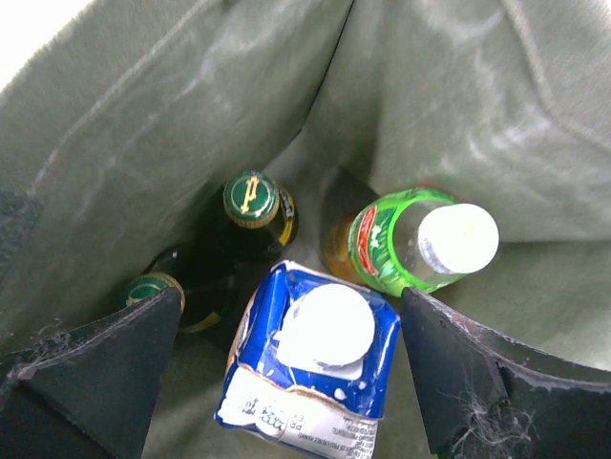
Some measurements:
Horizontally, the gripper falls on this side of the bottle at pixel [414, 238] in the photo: left
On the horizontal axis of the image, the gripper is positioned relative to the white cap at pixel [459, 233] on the left.
